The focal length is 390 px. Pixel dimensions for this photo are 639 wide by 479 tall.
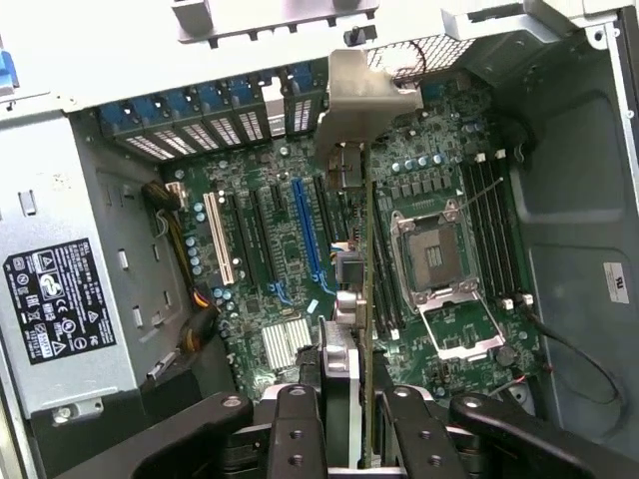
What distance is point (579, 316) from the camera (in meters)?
0.334

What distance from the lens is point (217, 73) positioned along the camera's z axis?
0.221 meters

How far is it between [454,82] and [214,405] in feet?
1.199

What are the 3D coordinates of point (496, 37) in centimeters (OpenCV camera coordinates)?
(12.6, -14.7, 27.5)

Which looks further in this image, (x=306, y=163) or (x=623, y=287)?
(x=306, y=163)

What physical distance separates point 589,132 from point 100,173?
1.100ft

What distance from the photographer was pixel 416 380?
1.274ft

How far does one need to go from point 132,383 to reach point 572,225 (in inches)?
13.61

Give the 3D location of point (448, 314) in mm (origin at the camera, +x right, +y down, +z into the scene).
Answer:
(129, 70, 389)

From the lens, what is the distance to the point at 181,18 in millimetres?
356

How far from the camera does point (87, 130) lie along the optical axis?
240 millimetres

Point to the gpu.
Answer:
(354,289)

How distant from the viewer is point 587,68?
0.265 m

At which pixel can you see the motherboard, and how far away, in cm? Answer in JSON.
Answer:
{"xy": [271, 289], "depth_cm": 36.8}

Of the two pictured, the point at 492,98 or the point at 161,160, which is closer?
the point at 161,160

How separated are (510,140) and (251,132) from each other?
0.802 feet

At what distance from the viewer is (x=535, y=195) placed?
361 mm

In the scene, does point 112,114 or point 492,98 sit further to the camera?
point 492,98

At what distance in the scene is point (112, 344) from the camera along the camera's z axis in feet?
0.748
